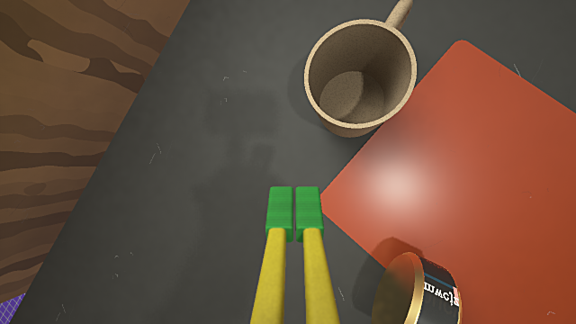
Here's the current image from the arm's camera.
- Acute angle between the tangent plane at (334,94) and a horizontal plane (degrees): 0°
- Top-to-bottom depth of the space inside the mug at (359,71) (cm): 8.7 centimeters
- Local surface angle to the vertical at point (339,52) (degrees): 1°
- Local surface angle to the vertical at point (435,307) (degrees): 58°
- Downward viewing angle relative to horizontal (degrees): 78°
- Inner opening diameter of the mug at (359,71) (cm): 7.0 centimeters
